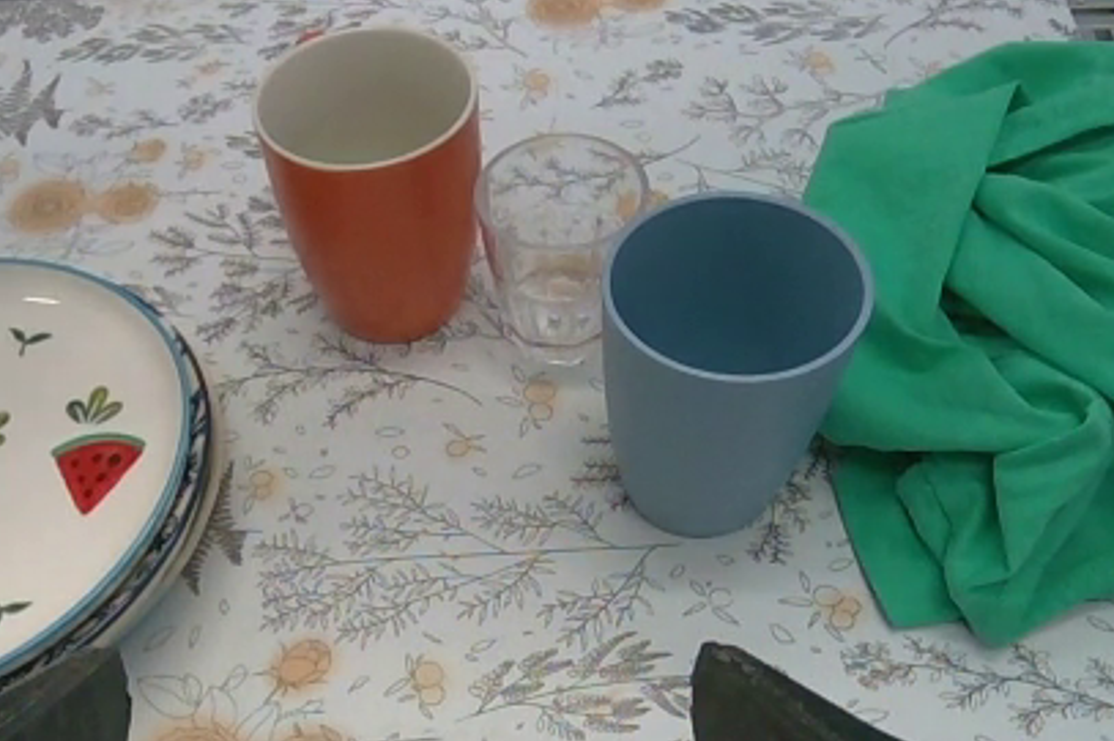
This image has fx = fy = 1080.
Question: Pick the green cloth seen at (1057, 425) as your reference: is the light-blue cup seen at (734, 291) to the left or to the right in the frame?
A) right
B) left
Answer: B

Question: Locate the green cloth seen at (1057, 425) first; is the orange mug seen at (357, 110) on its left or right side in the image?
A) right
B) left
Answer: B

Question: If the light-blue cup seen at (734, 291) is your reference, is the green cloth seen at (1057, 425) up or down in this image?
A) down
B) up
Answer: A

Question: In the displayed image, does the light-blue cup seen at (734, 291) lie down or up relative to the orange mug seen at (357, 110)?
A) down
B) up
Answer: A

Question: Is the orange mug seen at (357, 110) too wide relative to a 20 cm gripper opening?
A) No
B) Yes
Answer: A

Question: Is the light-blue cup seen at (734, 291) more than 10 cm wide from edge to edge?
A) No
B) Yes
Answer: A

